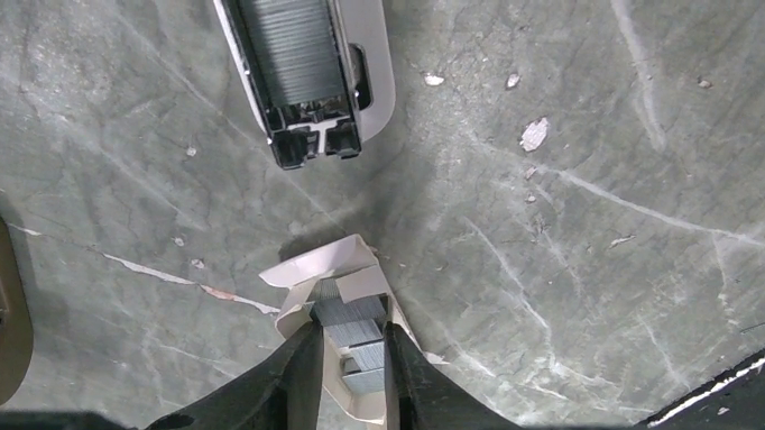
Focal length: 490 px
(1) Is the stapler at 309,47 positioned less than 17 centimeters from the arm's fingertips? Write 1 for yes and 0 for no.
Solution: 1
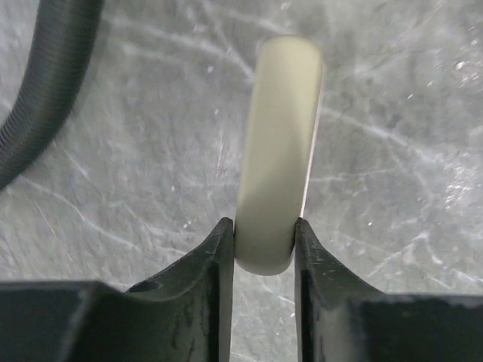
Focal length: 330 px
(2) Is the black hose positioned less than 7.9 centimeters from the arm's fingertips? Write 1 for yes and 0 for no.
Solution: 0
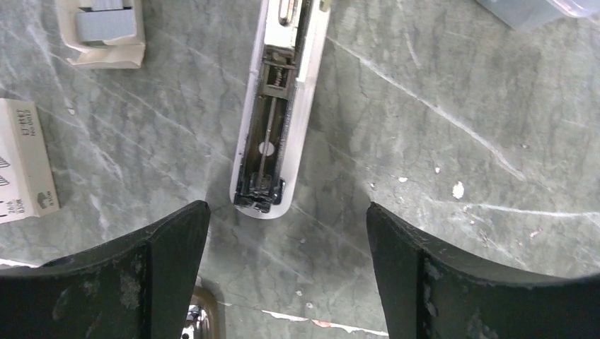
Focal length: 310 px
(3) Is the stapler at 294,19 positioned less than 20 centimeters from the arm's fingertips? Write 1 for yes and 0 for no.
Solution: 1
